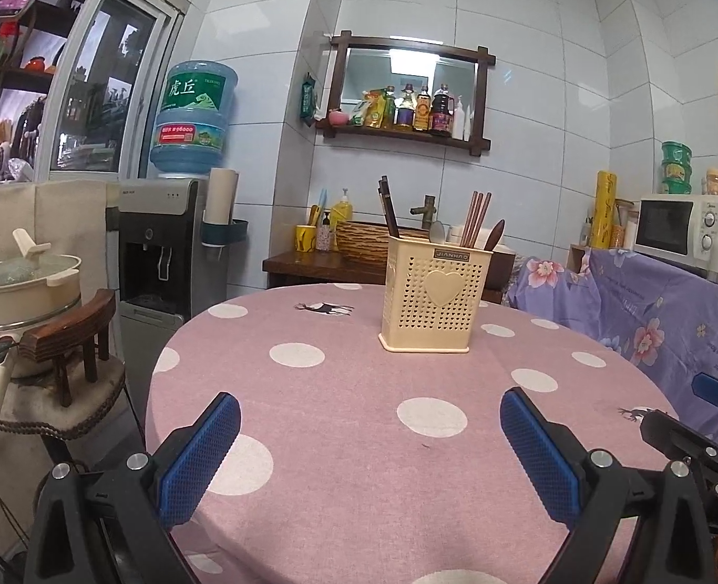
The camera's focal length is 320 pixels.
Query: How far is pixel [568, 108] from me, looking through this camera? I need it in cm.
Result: The camera is separated from pixel [568, 108] by 118.0 cm.
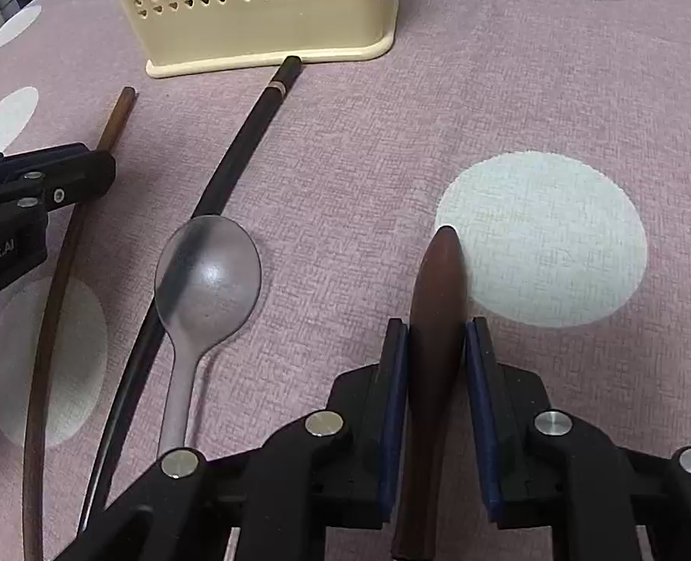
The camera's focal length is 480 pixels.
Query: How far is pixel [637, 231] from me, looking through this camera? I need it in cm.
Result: The camera is separated from pixel [637, 231] by 13.7 cm.
